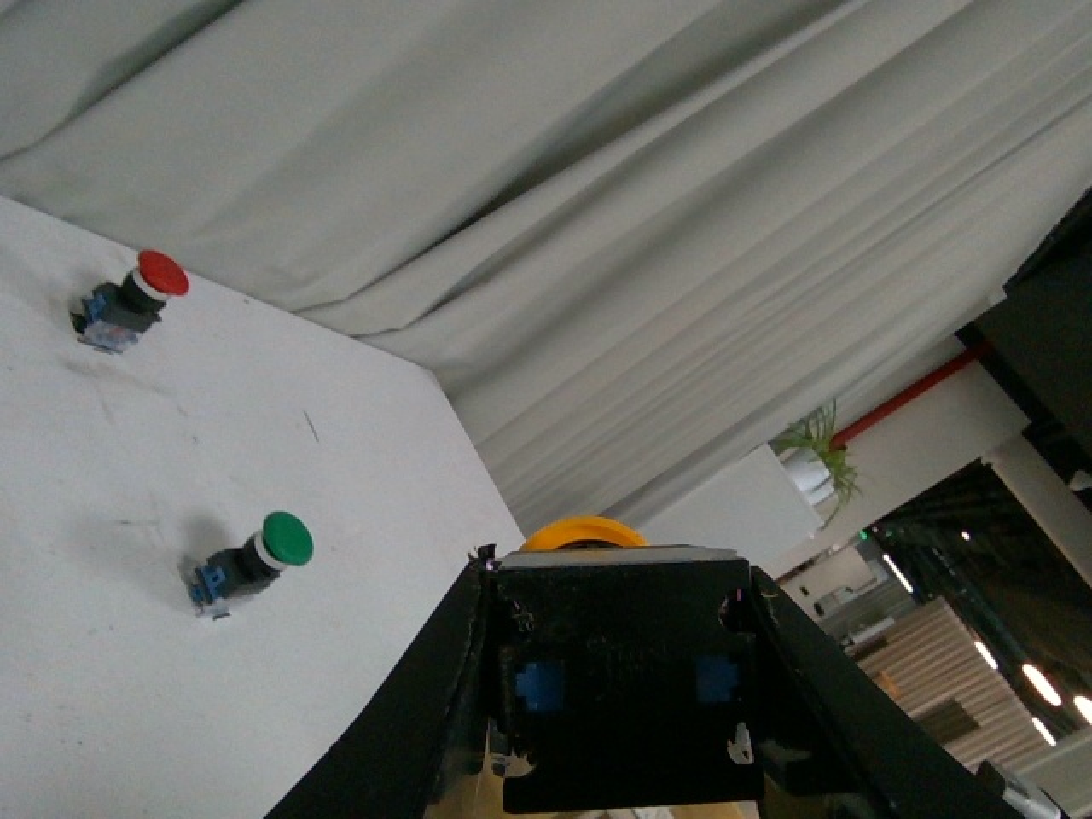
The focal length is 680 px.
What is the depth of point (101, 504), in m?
0.41
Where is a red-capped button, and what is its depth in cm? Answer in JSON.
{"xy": [161, 272], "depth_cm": 46.6}
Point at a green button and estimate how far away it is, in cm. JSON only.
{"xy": [285, 536], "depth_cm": 41.4}
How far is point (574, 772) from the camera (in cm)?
8.3
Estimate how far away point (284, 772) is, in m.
0.40
